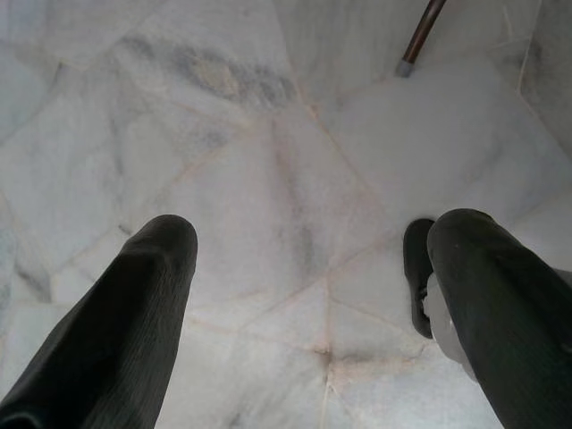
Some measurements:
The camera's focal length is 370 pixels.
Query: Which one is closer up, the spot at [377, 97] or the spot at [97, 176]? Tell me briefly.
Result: That would be the spot at [377, 97].
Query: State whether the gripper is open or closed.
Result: Open
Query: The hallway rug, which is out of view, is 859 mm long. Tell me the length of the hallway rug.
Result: The hallway rug is 859 mm long.
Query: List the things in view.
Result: Gripper fingers, marble-like floor, dark footwear, brown pole with grey tip
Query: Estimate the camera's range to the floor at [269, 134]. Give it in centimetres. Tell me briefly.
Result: Maybe 65.0 cm.
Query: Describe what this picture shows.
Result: Two dark gripper fingers are held apart above a pale, marble-like floor, with a dark shoe or sandal partly visible by the right finger and a brown leg or pole with a grey tip at the top.
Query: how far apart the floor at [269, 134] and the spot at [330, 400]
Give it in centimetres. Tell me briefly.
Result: That's roughly 46.8 cm.
